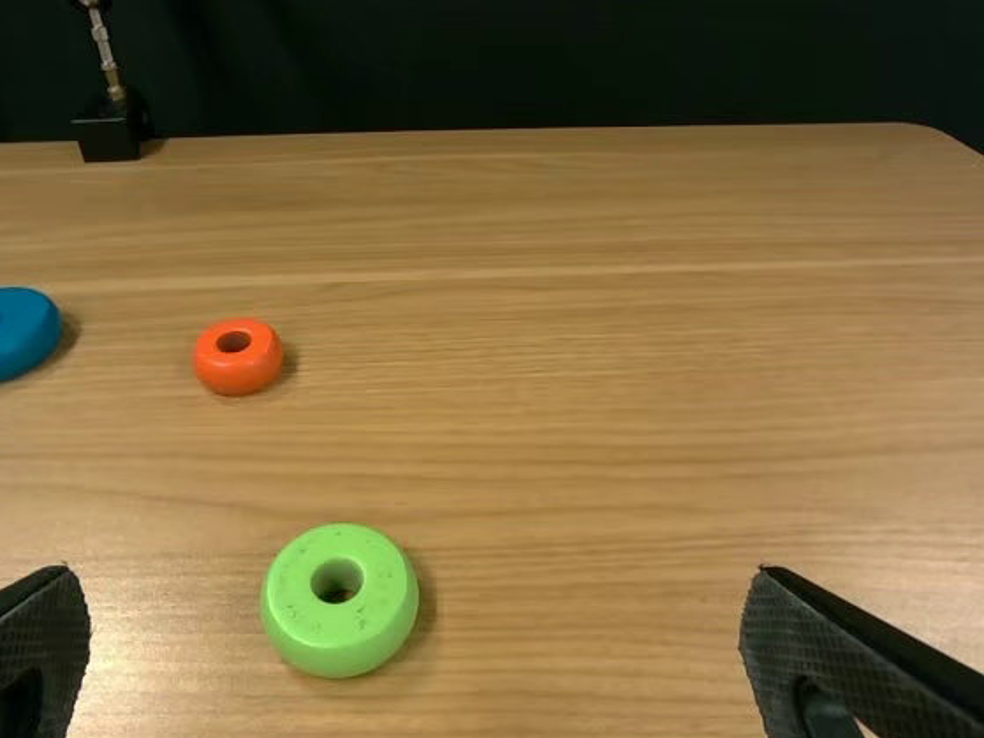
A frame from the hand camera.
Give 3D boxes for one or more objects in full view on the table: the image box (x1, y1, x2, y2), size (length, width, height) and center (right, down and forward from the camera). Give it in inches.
- green ring: [261, 523, 419, 678]; [2.0, 1.9, 0.8]; [-2.0, 3.2, 9.0] in

